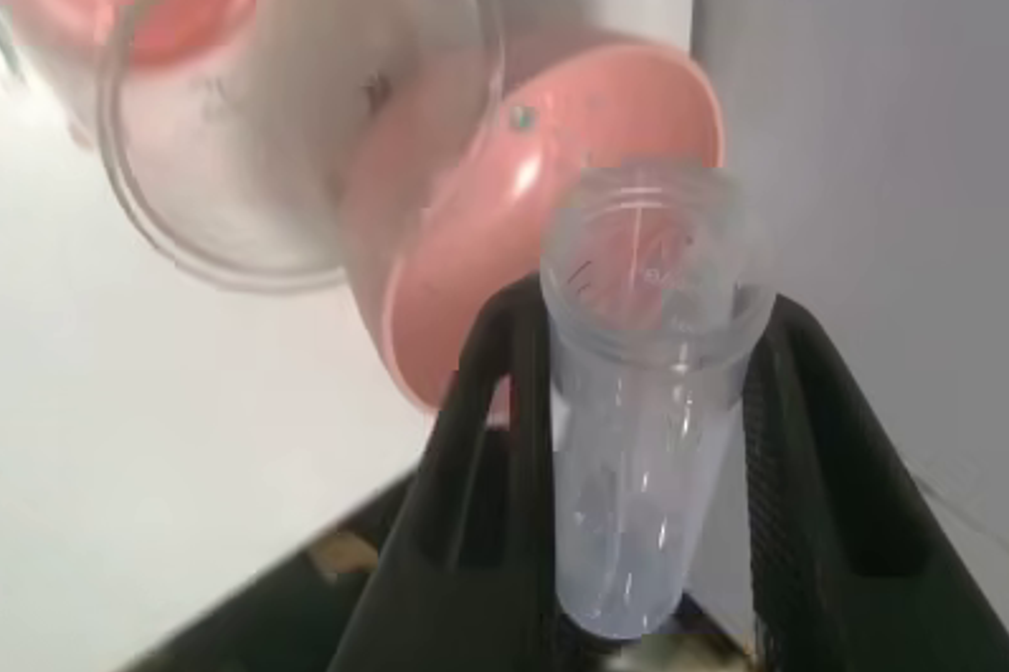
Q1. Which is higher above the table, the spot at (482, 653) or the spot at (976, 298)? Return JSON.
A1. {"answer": "spot at (482, 653)"}

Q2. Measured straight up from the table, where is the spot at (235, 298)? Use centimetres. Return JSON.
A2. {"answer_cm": 0.0}

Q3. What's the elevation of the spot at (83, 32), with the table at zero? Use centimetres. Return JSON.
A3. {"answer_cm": 0.0}

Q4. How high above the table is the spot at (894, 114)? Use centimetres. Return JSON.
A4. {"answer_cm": 10.4}

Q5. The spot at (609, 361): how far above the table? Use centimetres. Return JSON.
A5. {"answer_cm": 18.5}

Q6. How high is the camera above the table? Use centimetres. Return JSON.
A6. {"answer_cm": 23.5}

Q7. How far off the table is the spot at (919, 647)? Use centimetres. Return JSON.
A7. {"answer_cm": 23.4}

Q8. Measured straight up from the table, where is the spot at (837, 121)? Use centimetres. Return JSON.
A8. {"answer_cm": 8.0}

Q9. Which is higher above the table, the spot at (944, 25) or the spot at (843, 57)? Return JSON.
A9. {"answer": "spot at (944, 25)"}

